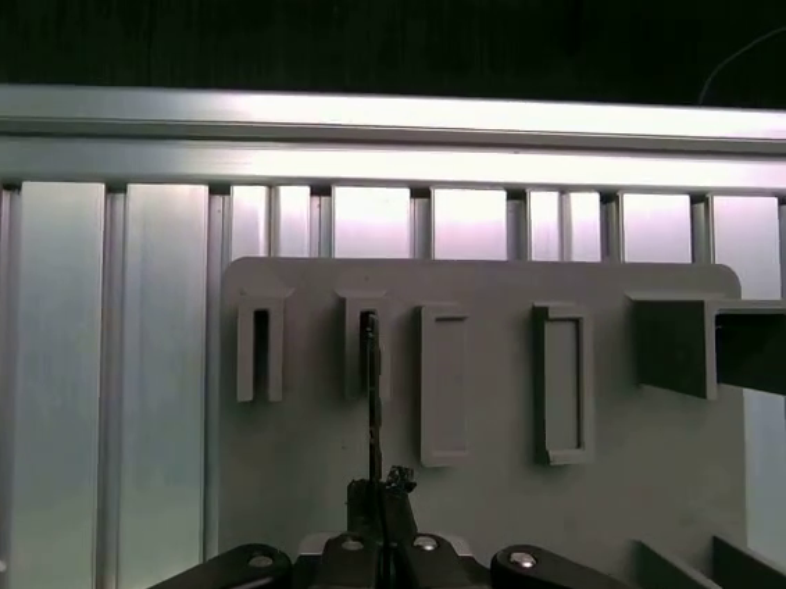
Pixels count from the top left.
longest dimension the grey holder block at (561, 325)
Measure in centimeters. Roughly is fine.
6 cm
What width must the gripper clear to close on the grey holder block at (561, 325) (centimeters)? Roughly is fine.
2 cm
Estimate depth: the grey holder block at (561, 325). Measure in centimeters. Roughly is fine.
20 cm
